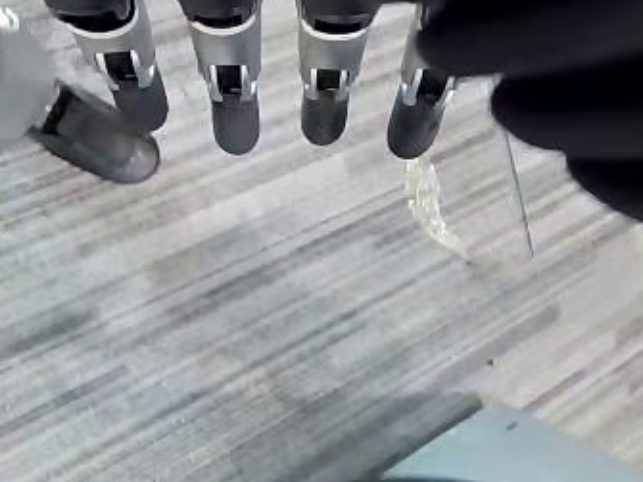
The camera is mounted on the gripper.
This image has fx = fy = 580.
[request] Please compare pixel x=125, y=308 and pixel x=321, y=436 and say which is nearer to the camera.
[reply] pixel x=125, y=308
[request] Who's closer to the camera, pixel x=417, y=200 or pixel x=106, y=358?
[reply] pixel x=106, y=358
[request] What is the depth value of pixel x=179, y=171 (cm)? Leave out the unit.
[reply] 62.1
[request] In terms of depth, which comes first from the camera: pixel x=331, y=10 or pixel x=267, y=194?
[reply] pixel x=331, y=10
